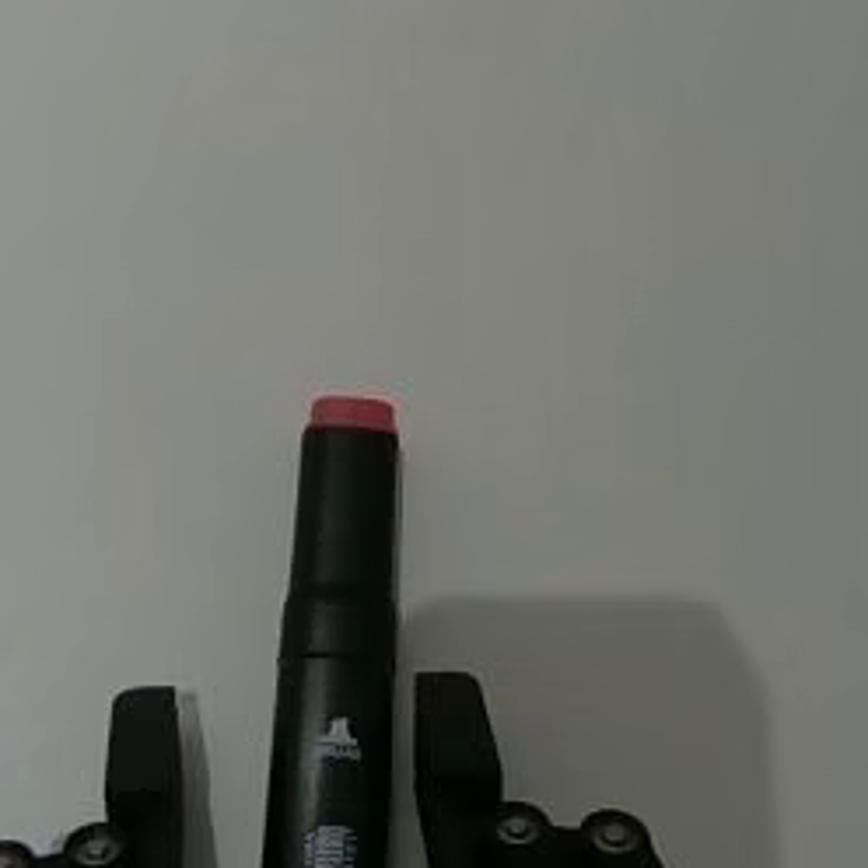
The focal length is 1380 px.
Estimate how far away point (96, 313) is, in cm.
21.0
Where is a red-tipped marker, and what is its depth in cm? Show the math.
Pixel: (337, 603)
Edges: (277, 704), (392, 713)
Span in the image = √((392 - 277)² + (713 - 704)²) = 115 px
Actual span ≈ 1.4 cm
Distance = focal length · actual span / span in the image = 1380 · 1.4 / 115 = 16.8 cm
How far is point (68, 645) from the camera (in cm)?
19.3
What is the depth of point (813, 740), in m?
0.187
